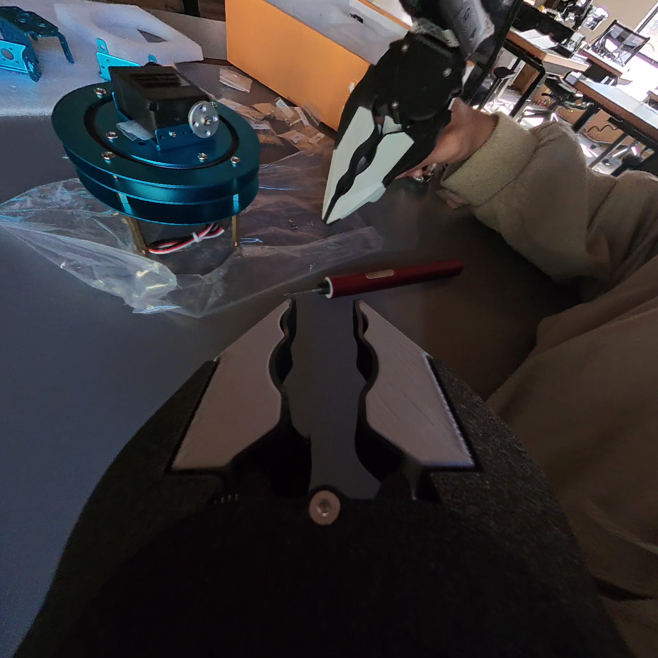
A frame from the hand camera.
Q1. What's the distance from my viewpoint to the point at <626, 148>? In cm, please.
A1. 352 centimeters

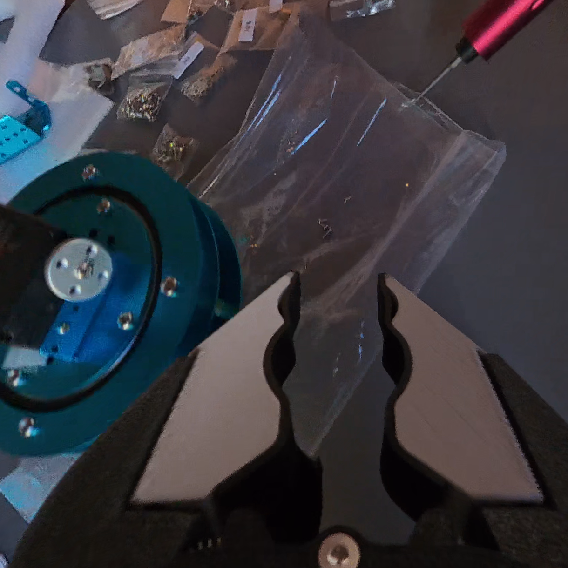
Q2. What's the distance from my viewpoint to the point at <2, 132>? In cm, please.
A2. 32 centimeters

